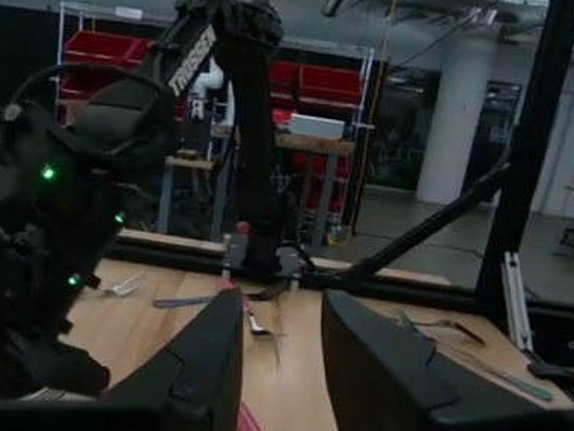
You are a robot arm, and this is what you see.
**Does the camera see pixel (x=283, y=363) at a greater distance than pixel (x=564, y=168)? Format: JSON**
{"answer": false}

**Find the distance between pixel (x=288, y=353) and the camera. I need it in mm. Format: JSON**
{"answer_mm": 549}

**I need to know: is pixel (x=169, y=47) nearer the camera than pixel (x=225, y=115) is? Format: JSON**
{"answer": true}

**Need to know how much deeper pixel (x=167, y=211) is than pixel (x=172, y=128). I need it in mm. Format: JSON**
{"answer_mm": 2716}

**Tell me how far it is between pixel (x=288, y=353) and pixel (x=169, y=47). I need it in mm. Format: JSON**
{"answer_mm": 346}

**Checking: how far is pixel (x=564, y=168) from pixel (x=172, y=128), in mm? Format: JSON**
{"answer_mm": 5949}

